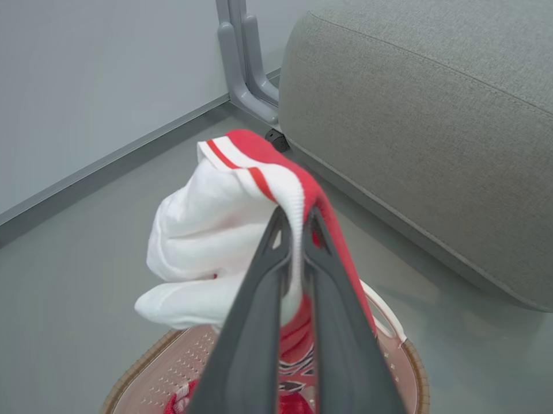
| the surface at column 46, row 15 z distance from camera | 38.4 centimeters |
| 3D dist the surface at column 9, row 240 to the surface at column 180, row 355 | 48.5 centimeters |
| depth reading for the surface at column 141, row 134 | 60.5 centimeters |
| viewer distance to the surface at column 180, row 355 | 33.4 centimeters |
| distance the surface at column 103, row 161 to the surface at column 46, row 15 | 26.5 centimeters |
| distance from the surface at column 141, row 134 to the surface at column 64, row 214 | 22.8 centimeters |
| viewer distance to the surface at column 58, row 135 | 48.9 centimeters |
